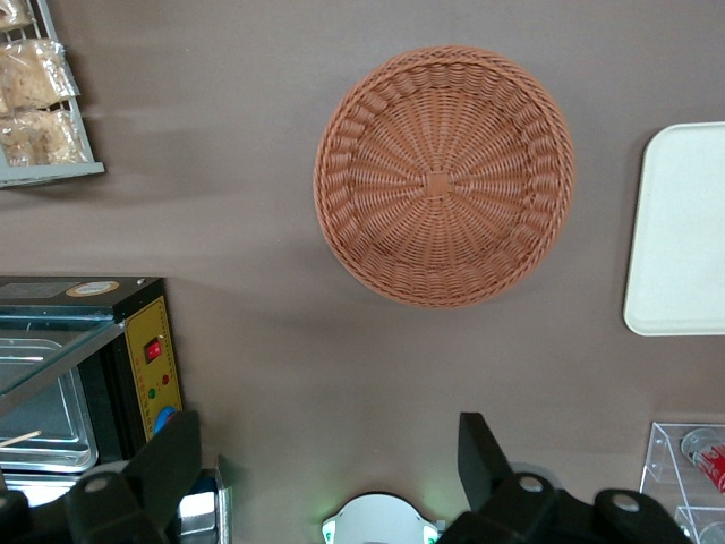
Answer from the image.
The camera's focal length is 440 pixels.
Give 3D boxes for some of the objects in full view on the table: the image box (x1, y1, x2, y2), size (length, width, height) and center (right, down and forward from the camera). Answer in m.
- round wicker basket: [315, 46, 574, 307], [0.284, 0.278, 0.059], [0.092, -0.103, 0.523] m

